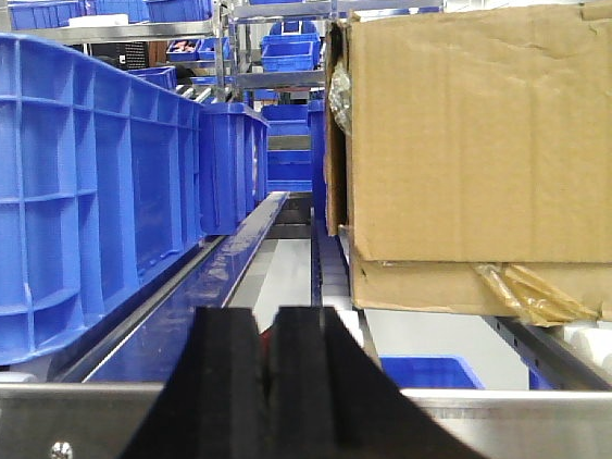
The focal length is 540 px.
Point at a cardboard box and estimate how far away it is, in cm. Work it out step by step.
Position in the image: (477, 149)
Edge pixels: (469, 13), (469, 312)
Size in the image = 312 - 13 = 299 px
Actual size ≈ 18.8 cm
Distance = focal length * actual size / size in the image = 540 * 18.8 / 299 = 34.0 cm
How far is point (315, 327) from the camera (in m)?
0.11
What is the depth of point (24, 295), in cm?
28.1
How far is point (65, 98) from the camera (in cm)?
29.4
